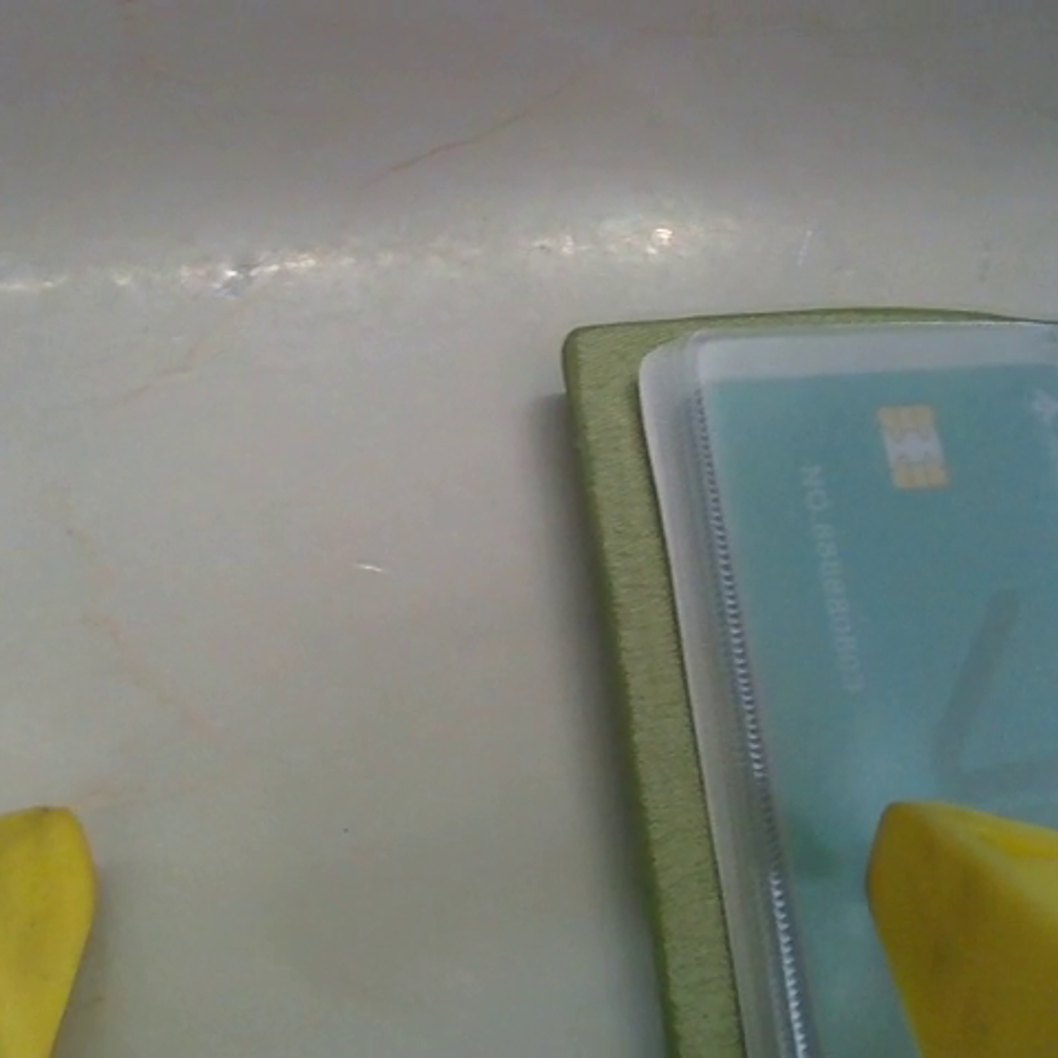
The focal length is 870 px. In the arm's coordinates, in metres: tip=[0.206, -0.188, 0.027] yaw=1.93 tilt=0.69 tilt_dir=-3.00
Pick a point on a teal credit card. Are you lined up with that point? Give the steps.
Teal credit card: pixel (944, 633)
Spot straight below the gripper: (459, 835)
Offset right in the picture ~ 0.059 m
Offset up in the picture ~ 0.024 m
Picture right, in the arm's axes = (cos(yaw), sin(yaw)) = (cos(1.93), sin(1.93)) = (-0.352, 0.936)
Picture up, in the arm's axes = (-sin(yaw), cos(yaw)) = (-0.936, -0.352)
Move = offset right * picture right + offset up * picture up = 0.059 * (-0.352, 0.936) + 0.024 * (-0.936, -0.352) = (-0.043, 0.047) m
Goal = tip + move = (0.206, -0.188) + (-0.043, 0.047) = (0.163, -0.141) m
Length of the move = sqrt((-0.043)**2 + 0.047**2) = 0.064 m
Lined up (within 0.02 m)? 0.064 >= 0.02, so no
